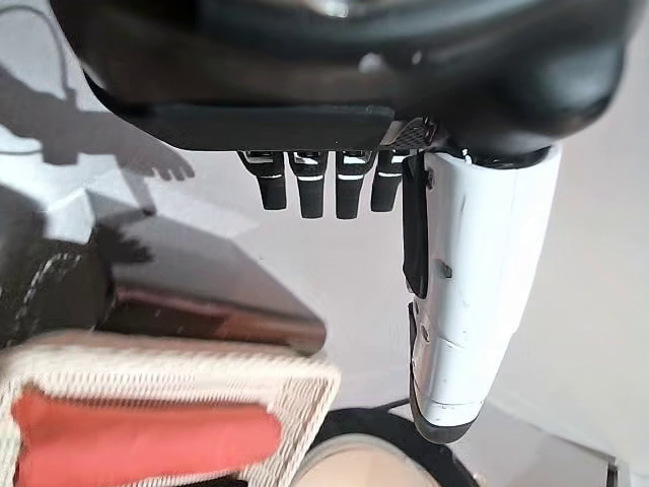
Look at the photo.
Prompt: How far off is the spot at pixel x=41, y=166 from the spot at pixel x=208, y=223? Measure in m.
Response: 0.232 m

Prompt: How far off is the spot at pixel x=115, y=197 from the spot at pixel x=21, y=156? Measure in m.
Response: 0.109 m

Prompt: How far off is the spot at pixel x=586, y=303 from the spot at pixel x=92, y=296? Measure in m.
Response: 1.121 m

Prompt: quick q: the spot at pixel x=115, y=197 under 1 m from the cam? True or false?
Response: true

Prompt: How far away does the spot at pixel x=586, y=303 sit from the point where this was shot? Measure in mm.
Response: 890 mm

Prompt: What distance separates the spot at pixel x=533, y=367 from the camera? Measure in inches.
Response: 36.0 in

